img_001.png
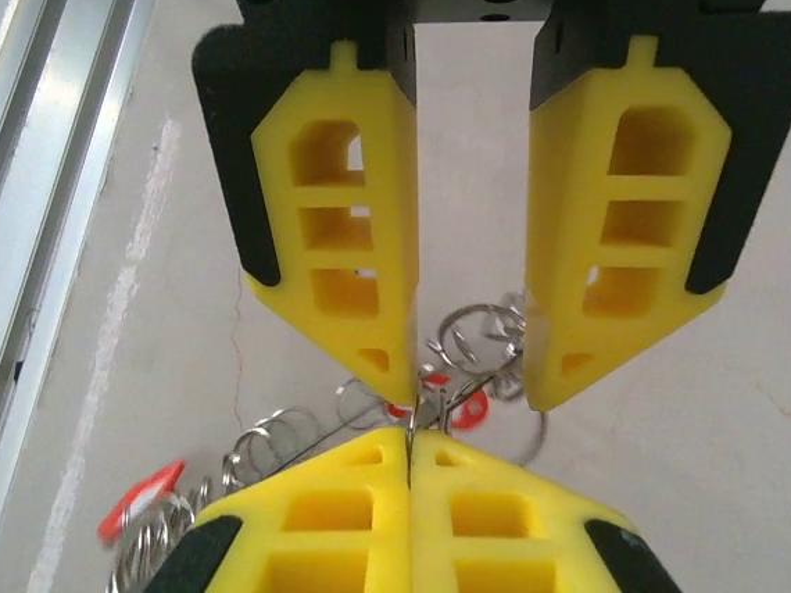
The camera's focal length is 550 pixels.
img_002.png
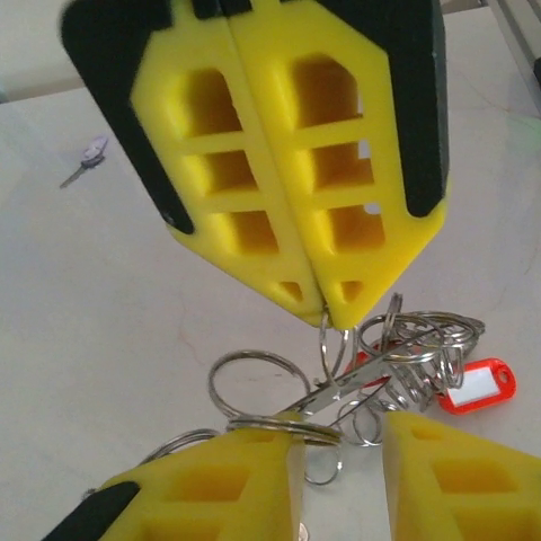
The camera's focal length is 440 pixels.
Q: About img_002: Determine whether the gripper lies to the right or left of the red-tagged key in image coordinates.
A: Left.
